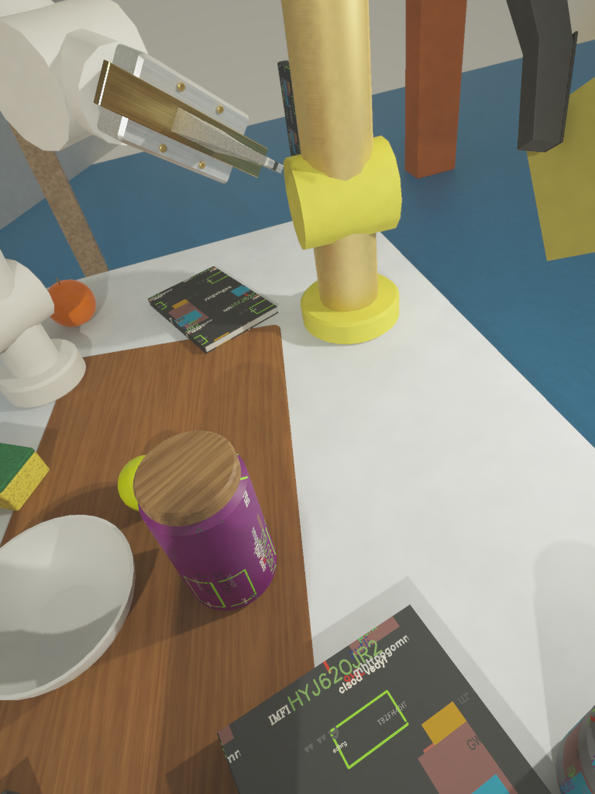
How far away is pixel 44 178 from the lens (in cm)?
181.2

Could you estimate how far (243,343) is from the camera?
68.9 centimetres

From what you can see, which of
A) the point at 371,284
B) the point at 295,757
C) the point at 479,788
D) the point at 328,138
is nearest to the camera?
the point at 479,788

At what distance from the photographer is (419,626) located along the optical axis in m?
0.366

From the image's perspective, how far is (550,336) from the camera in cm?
187.5

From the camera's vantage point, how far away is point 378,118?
4.030 meters

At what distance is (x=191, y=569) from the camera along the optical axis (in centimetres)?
36.7

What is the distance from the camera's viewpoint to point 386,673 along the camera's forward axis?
34.7 cm

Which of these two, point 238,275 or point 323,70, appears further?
point 238,275

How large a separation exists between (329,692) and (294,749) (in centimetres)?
4.1

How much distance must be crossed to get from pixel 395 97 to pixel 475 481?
480.9 centimetres

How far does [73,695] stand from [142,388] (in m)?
0.358

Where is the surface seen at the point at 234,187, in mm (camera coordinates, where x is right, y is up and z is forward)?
(-436, 1446, 3416)

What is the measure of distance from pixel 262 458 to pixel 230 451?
0.609ft

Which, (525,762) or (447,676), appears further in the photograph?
(447,676)

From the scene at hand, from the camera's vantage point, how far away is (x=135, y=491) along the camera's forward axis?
34.0cm

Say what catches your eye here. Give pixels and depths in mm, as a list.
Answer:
- book (211, 308): 743 mm

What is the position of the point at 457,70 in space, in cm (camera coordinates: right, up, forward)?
(88.1, 179.4, 272.5)
